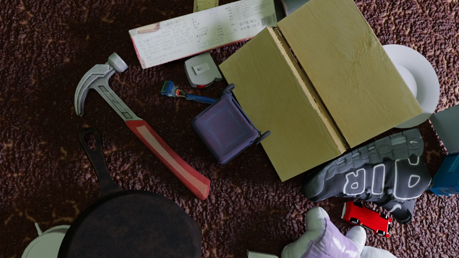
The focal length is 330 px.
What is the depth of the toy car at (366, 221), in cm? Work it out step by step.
Endpoints: (343, 207), (390, 229)
Actual span ≈ 9.6 cm
Span in pixels = √((390 - 343)² + (229 - 207)²) = 52 px
Distance = focal length · actual span / span in pixels = 330 · 9.6 / 52 = 60.9 cm
